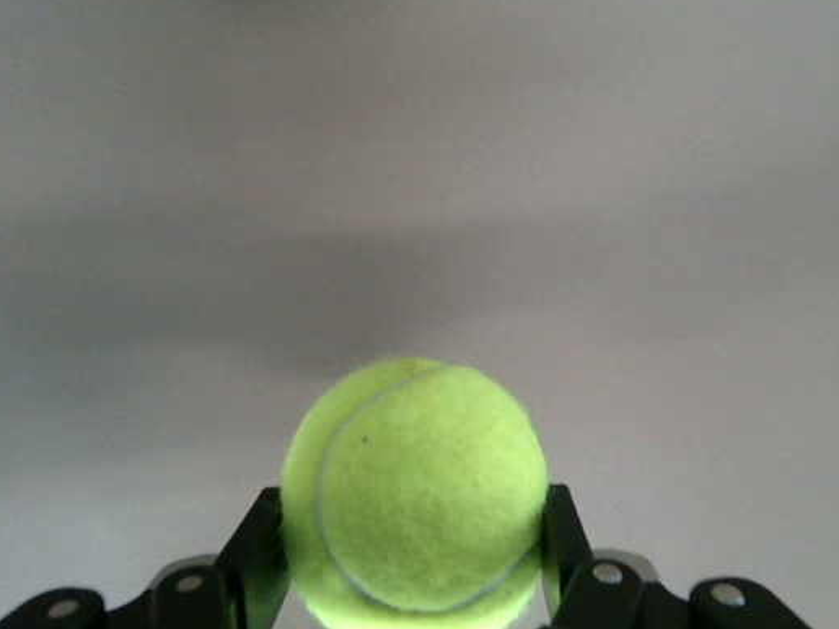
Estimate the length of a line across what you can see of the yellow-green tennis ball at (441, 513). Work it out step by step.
True size ≈ 5.5 cm
Endpoints: (281, 499), (539, 522)
Apparent size = √((539 - 281)² + (522 - 499)²) = 259 px
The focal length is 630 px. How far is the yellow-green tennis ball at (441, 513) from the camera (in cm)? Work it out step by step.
Depth = focal length × true size / apparent size = 630 × 5.5 / 259 = 13.4 cm
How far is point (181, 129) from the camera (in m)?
0.220
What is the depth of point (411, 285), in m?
0.257
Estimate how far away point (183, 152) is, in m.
0.224
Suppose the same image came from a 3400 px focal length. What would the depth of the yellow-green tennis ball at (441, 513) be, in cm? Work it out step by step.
Depth = focal length × true size / apparent size = 3400 × 5.5 / 259 = 72.2 cm
